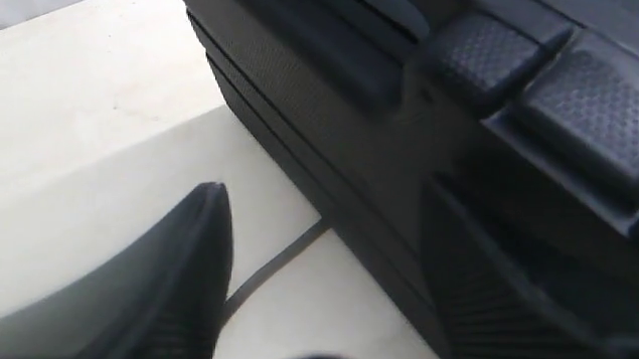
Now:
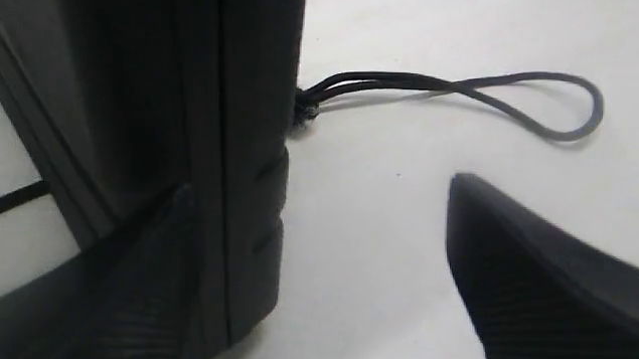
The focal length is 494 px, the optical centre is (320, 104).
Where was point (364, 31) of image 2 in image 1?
hidden
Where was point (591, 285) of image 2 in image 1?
on the gripper
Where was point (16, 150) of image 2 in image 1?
[283, 187]
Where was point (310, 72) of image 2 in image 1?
hidden
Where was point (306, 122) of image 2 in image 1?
hidden
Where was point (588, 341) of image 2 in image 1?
on the gripper
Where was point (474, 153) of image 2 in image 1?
out of view
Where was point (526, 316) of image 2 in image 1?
on the gripper
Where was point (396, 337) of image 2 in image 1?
out of view
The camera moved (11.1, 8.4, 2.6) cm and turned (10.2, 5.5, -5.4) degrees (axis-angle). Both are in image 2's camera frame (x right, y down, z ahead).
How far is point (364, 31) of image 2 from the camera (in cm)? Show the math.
Match in image 1: hidden, so can't triangulate
Depth ≈ 46.5 cm
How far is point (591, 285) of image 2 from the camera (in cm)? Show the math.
Match in image 1: it moves with the camera, so can't triangulate
Depth ≈ 7.3 cm
